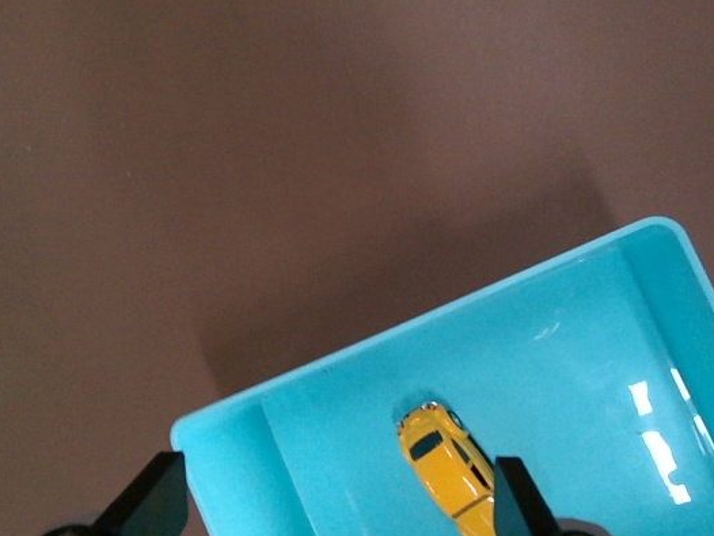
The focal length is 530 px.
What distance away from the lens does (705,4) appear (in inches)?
12.93

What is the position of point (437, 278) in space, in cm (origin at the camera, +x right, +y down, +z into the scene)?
(5.9, 0.8, 38.3)

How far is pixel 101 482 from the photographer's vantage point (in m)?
0.47

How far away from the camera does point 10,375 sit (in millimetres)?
501

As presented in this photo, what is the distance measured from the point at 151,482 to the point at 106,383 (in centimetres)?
38.2

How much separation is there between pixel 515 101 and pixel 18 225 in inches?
17.68

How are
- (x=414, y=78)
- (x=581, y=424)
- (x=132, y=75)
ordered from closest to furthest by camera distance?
(x=581, y=424), (x=414, y=78), (x=132, y=75)

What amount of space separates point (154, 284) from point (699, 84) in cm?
43.4

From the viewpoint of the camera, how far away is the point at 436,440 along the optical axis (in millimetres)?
353

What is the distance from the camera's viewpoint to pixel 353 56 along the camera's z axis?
0.40 meters

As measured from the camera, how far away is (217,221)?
433 mm

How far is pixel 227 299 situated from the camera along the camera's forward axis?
432 mm

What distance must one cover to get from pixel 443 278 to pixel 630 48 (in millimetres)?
199

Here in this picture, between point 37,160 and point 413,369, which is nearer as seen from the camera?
point 413,369

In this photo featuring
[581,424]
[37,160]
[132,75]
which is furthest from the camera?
[37,160]

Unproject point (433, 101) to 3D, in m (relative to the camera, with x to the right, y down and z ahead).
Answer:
(0.056, -0.121, 0.380)

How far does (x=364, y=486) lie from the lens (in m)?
0.40

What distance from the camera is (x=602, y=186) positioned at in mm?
349

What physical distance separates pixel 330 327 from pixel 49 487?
0.32m

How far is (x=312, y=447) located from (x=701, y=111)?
36.3 cm

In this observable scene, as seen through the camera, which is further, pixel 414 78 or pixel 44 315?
pixel 44 315

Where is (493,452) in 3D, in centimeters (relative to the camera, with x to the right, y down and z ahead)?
(9.9, 13.4, 37.3)

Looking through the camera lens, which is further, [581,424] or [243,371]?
[243,371]
